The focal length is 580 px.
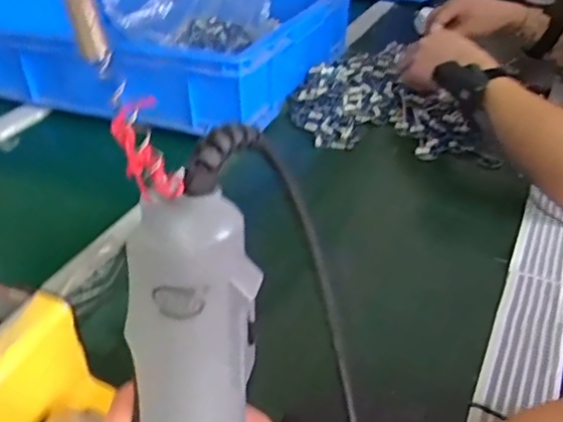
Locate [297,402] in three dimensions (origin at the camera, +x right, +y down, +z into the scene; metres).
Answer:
(0.017, 0.214, 0.648)

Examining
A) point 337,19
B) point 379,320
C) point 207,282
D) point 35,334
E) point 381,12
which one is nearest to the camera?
point 207,282

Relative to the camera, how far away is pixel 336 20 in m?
0.982

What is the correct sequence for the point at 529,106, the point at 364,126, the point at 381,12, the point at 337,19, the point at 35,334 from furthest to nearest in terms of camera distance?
the point at 381,12 → the point at 337,19 → the point at 364,126 → the point at 529,106 → the point at 35,334

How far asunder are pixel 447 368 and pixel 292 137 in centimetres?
35.9

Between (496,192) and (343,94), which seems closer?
(496,192)

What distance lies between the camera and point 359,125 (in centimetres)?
82.2

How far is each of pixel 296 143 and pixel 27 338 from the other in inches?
21.17

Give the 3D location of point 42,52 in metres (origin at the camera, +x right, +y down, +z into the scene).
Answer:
(-0.354, -0.235, 0.848)

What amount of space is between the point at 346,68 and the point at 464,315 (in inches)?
17.44

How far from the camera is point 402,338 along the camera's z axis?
678 millimetres

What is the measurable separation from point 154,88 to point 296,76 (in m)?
0.282

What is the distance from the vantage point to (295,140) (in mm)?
801

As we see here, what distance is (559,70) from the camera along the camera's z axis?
3.146ft

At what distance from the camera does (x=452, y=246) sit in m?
0.692

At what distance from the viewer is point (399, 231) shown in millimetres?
695

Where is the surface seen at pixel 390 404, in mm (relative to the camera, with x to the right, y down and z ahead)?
(124, 220, 662)

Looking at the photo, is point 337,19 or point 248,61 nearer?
point 248,61

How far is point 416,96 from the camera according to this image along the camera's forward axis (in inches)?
33.72

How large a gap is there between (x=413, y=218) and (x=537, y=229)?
0.460 ft

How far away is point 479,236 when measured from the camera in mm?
694

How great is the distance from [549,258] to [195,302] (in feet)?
1.627

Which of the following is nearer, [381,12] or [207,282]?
[207,282]
